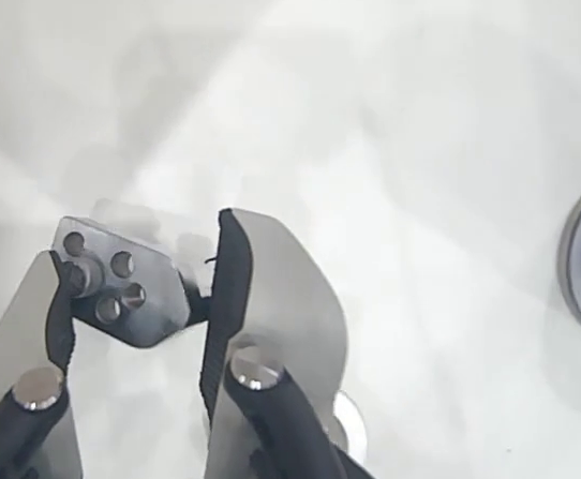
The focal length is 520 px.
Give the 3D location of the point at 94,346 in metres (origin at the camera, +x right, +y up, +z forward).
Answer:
(-0.065, -0.035, 0.159)

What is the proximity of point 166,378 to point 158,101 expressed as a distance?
0.299ft

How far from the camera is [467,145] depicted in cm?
18.7

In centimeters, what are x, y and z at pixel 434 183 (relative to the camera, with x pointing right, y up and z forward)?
(4.5, 1.8, 18.5)

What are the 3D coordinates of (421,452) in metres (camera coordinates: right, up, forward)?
(0.046, -0.077, 0.198)

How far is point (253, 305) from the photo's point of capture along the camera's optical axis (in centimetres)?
10.0

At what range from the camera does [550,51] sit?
19.2 centimetres

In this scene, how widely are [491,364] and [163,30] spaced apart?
6.33 inches

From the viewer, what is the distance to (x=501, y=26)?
0.609 ft

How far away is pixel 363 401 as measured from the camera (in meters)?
0.188

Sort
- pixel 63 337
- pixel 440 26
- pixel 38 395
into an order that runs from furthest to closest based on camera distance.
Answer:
pixel 440 26 > pixel 63 337 > pixel 38 395

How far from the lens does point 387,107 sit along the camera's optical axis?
178 mm

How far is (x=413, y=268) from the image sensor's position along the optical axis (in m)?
0.187

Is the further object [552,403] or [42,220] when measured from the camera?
[552,403]

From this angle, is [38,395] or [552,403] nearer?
[38,395]

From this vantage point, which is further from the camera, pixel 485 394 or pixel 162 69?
pixel 485 394

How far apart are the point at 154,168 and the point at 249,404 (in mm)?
96

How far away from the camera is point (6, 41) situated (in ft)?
0.461

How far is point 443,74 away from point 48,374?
0.507ft

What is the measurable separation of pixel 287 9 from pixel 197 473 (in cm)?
15.7

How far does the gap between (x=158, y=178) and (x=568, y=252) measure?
0.143 m

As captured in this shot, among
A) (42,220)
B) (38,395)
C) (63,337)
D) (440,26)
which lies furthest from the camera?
(440,26)

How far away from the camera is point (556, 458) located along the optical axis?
0.703ft
